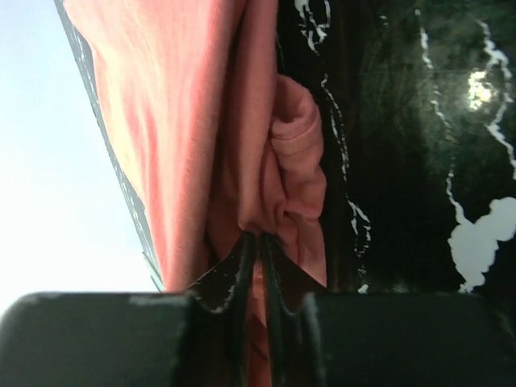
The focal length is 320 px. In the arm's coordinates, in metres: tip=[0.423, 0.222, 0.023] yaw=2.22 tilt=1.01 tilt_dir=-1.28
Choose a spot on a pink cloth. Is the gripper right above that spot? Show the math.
Pink cloth: at (215, 136)
Where the gripper would land: (281, 227)
Gap right in the picture ≈ 0.005 m (as if seen from straight overhead; perspective puts the point's pixel left of the landing spot)
Gap up in the picture ≈ 0.056 m
Picture right, in the arm's axes = (cos(yaw), sin(yaw)) = (cos(2.22), sin(2.22)) = (-0.605, 0.797)
Picture up, in the arm's axes = (-sin(yaw), cos(yaw)) = (-0.797, -0.605)
Move = gap right × picture right + gap up × picture up = 0.005 × (-0.605, 0.797) + 0.056 × (-0.797, -0.605) = (-0.048, -0.030) m
Target = tip + move = (0.423, 0.222) + (-0.048, -0.030) = (0.375, 0.192) m
Length of the move = √((-0.048)² + (-0.030)²) = 0.057 m
Lined up (within 0.02 m)? 0.057 ≥ 0.02, so no
